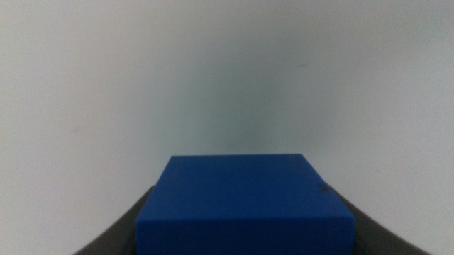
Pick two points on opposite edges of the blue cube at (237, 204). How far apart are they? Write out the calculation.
Physical span ≈ 5.9 cm
Edges: (145, 204), (344, 204)
Apparent span = 344 - 145 = 199 px
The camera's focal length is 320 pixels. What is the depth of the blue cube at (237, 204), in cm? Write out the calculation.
Distance = focal length · physical span / apparent span = 320 · 5.9 / 199 = 9.5 cm
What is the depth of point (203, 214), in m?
0.09
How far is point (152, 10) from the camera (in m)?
0.16
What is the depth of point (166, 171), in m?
0.12
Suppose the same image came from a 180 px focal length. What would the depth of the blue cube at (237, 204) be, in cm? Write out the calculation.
Distance = focal length · physical span / apparent span = 180 · 5.9 / 199 = 5.3 cm
